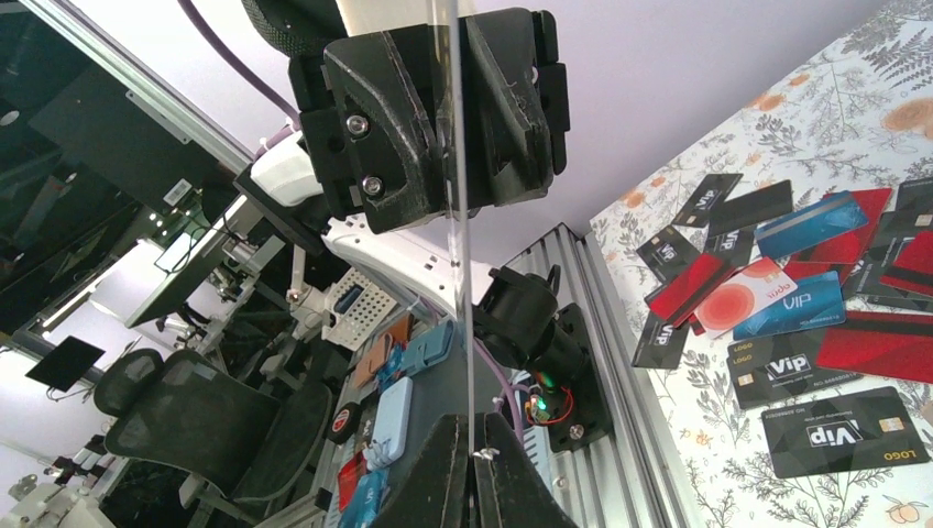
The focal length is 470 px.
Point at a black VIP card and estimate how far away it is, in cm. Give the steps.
Position in the image: (844, 433)
Edge pixels: (837, 397), (852, 470)
Span in pixels = √((852 − 837)² + (470 − 397)²) = 75 px
Actual span ≈ 4.9 cm
Depth = focal length × actual span ÷ span in pixels = 470 × 4.9 ÷ 75 = 30.7 cm
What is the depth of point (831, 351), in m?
0.36
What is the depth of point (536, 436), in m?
0.52
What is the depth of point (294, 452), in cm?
181.8
